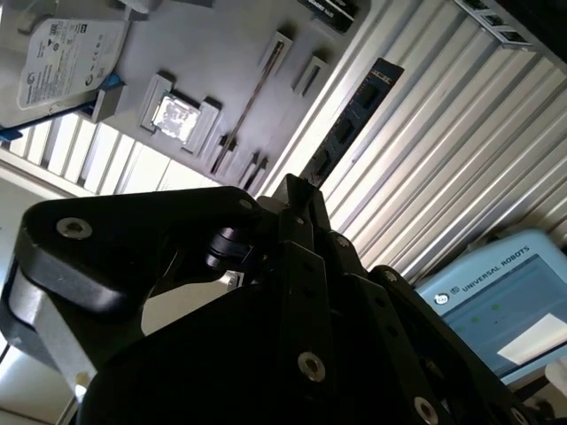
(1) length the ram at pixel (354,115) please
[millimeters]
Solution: approximately 57 mm
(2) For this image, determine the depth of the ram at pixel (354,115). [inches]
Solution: approximately 5.6 in
